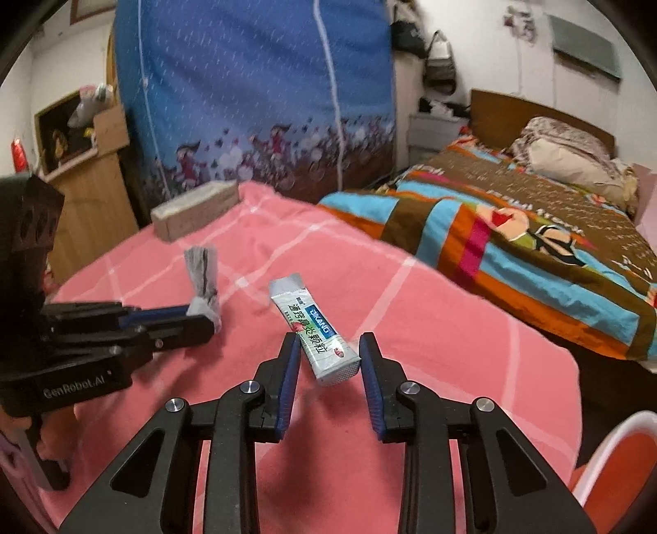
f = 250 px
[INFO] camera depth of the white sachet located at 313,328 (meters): 0.128
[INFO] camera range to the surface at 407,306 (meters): 0.174
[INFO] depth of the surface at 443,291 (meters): 0.186
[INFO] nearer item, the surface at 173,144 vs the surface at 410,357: surface at 410,357
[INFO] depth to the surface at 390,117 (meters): 1.375
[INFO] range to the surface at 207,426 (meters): 0.064
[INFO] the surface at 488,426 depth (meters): 0.053
